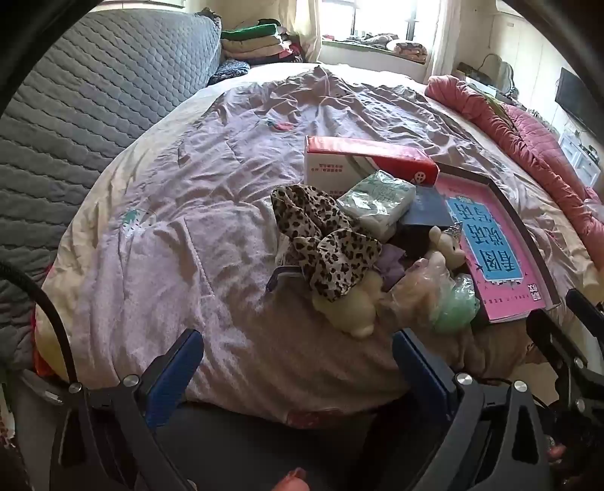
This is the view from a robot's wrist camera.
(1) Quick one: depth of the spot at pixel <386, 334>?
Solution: The camera is 19.6 cm from the spot at pixel <386, 334>.
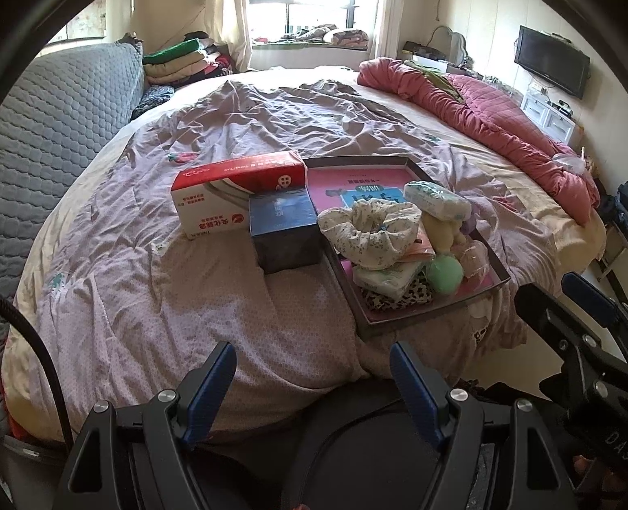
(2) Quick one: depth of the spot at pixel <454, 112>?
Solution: The camera is 76.1 cm from the spot at pixel <454, 112>.
